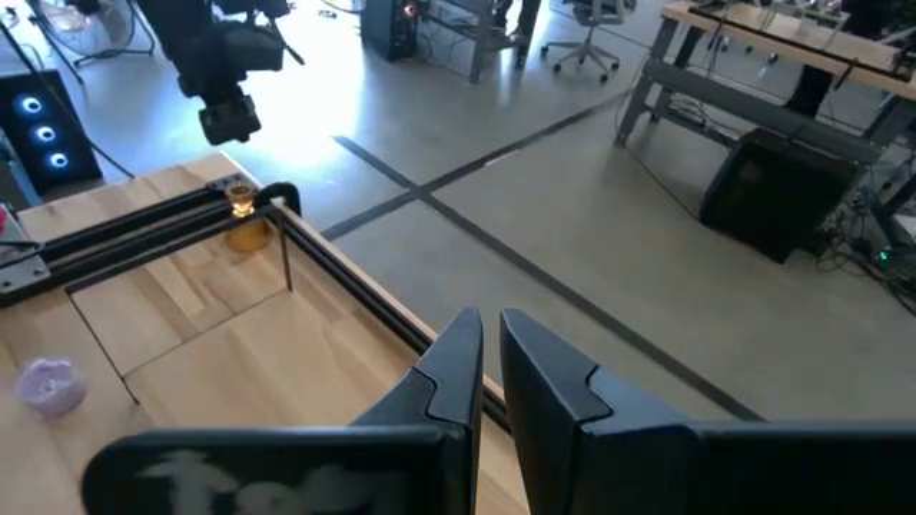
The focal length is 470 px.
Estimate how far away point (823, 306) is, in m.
2.118
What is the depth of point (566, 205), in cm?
243.1
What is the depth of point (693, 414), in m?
1.600
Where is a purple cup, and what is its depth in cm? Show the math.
Location: (49, 384)
Opposite edges: (28, 364), (72, 408)
Span in the image = √((72 - 28)² + (408 - 364)²) = 62 px
Real span ≈ 6.3 cm
Distance from the camera = focal length · real span / span in the image = 470 · 6.3 / 62 = 47.8 cm
